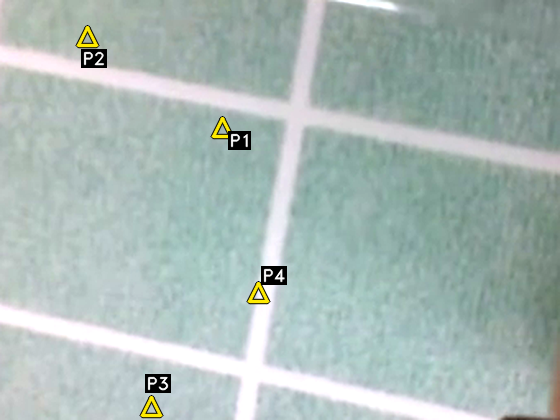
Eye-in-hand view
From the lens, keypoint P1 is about 147 millimeters away.
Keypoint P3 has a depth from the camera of 156 millimeters.
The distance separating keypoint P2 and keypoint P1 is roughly 24 millimeters.
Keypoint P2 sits 149 millimeters from the camera.
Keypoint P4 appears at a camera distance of 149 millimeters.
